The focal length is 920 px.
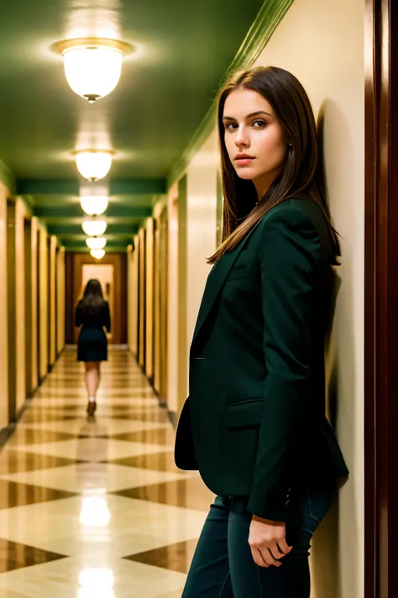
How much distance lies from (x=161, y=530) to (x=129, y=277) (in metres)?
20.6

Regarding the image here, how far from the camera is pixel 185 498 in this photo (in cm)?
621

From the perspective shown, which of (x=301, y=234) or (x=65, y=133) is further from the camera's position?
(x=65, y=133)

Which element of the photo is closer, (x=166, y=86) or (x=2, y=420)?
(x=166, y=86)

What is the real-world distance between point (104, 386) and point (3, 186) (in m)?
5.33

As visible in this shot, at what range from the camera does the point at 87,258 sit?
27.1 metres

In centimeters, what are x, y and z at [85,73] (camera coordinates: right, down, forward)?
(-59, -117, 480)

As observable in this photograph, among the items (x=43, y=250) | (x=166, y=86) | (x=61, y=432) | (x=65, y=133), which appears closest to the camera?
(x=166, y=86)

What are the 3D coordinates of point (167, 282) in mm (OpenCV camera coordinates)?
(-375, -200, 11000)

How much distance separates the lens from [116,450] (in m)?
8.18

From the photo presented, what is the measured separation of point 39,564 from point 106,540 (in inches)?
22.2

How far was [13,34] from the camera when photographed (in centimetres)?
467

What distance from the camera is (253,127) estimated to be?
8.22 ft

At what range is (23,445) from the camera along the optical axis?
8500mm

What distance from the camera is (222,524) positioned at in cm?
247

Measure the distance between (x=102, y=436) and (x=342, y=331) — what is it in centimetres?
665

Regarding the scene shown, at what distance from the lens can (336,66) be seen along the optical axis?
107 inches

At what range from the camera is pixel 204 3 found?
4.15 m

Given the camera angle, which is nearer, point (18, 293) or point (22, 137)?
point (22, 137)

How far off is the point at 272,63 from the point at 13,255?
6.39 metres

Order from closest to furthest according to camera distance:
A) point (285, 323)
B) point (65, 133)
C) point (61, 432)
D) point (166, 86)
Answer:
point (285, 323), point (166, 86), point (65, 133), point (61, 432)

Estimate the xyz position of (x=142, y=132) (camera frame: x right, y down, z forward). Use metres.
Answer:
(-0.47, -1.37, 7.59)

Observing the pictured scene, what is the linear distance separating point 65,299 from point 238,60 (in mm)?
21922
